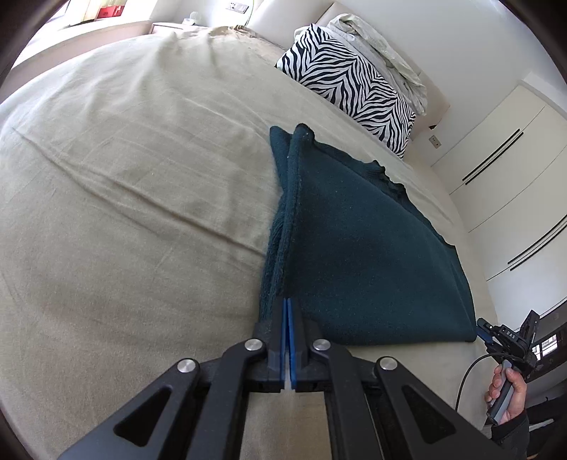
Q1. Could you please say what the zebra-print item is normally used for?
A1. It is normally used for resting your head on or for decorating a bed.

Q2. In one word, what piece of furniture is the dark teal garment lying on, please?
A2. Bed

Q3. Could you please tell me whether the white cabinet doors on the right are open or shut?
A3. Shut

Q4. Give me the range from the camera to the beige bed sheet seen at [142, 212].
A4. Somewhere near 11.1 centimetres.

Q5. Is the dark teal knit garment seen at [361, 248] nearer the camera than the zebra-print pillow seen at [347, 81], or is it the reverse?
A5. Pretty sure it's the dark teal knit garment.

